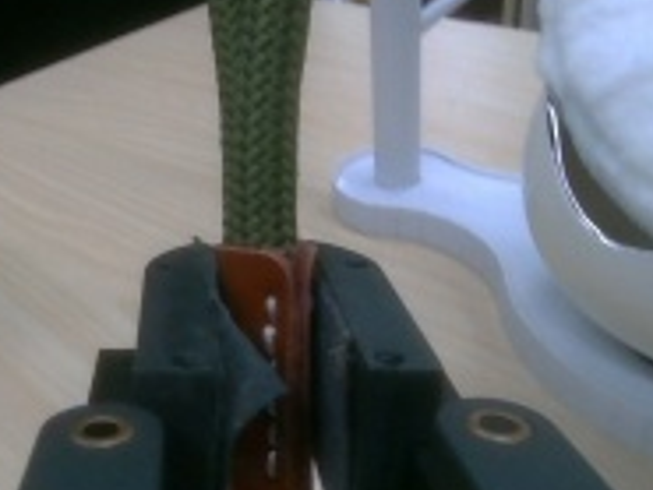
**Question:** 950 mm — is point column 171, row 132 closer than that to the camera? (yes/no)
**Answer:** yes

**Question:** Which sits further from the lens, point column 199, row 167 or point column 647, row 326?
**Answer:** point column 199, row 167

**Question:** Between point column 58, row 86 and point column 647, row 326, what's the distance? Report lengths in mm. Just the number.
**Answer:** 422

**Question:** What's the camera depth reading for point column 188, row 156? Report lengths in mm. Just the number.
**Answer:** 416

